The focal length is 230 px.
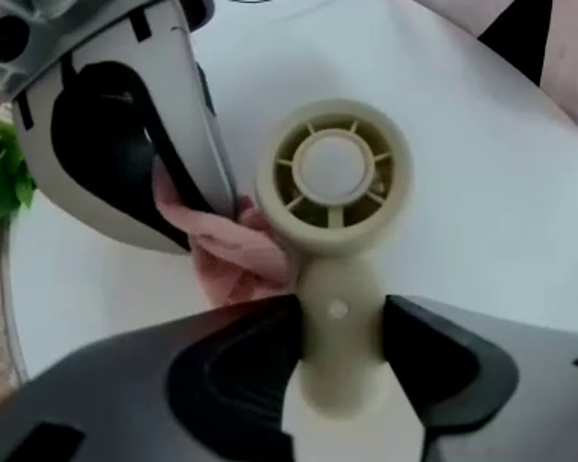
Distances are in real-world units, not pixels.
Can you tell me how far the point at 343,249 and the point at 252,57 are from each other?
0.20m

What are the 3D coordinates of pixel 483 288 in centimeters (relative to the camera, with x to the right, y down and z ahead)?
(10.8, 3.8, 10.1)

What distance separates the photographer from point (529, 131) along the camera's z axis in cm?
10.5

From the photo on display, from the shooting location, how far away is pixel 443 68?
0.13m

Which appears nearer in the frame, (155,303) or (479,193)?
(479,193)

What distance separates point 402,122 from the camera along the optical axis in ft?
0.43

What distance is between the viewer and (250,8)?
0.659ft

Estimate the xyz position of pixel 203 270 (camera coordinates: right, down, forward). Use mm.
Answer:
(-39, 18, 105)

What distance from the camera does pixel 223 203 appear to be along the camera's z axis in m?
0.10

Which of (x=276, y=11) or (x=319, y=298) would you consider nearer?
(x=319, y=298)

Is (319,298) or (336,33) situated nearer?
(319,298)

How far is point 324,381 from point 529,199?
0.17 metres

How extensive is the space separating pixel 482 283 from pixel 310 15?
0.29m

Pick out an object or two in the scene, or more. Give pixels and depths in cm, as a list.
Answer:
- cream fan (333, 175): 9.1 cm

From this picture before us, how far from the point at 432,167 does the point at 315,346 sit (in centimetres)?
12.3

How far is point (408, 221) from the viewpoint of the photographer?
0.12m

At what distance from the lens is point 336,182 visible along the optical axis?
91 mm

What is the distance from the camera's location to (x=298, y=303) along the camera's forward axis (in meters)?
0.10
